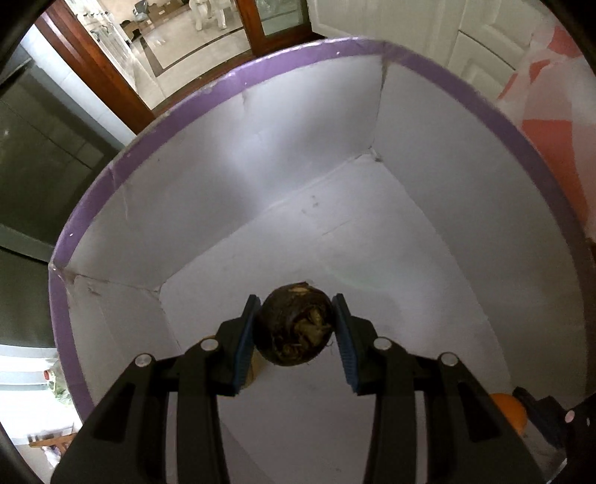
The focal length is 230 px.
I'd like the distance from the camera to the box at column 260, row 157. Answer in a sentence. Relative to the camera, the box at column 260, row 157 sits at a depth of 14.0 cm.
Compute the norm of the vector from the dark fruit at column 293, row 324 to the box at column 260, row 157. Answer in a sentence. A string stretched from the dark fruit at column 293, row 324 to the box at column 260, row 157 would measure 10.4 cm.
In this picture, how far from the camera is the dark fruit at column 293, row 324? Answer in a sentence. The dark fruit at column 293, row 324 is at a depth of 9.6 cm.
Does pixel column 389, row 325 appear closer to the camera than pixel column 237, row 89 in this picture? No.
